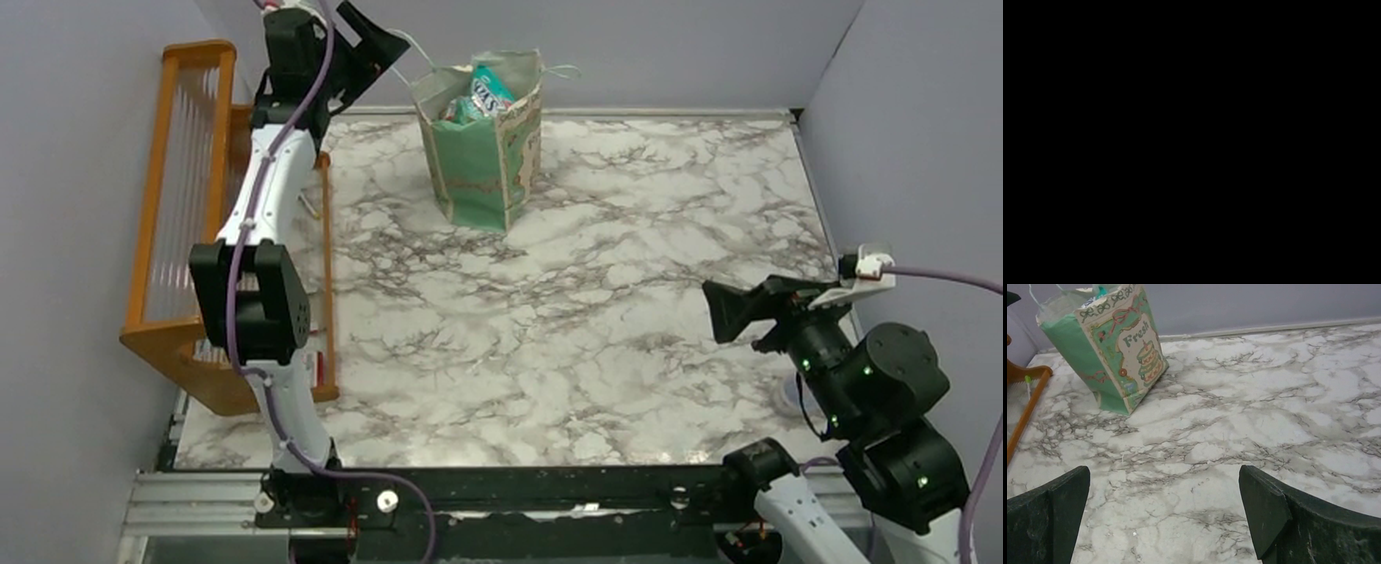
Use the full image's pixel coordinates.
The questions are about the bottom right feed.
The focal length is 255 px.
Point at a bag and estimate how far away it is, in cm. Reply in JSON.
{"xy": [1118, 344], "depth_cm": 51.9}
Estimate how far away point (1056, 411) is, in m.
0.719
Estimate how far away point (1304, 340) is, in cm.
61.5
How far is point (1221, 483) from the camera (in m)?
0.470
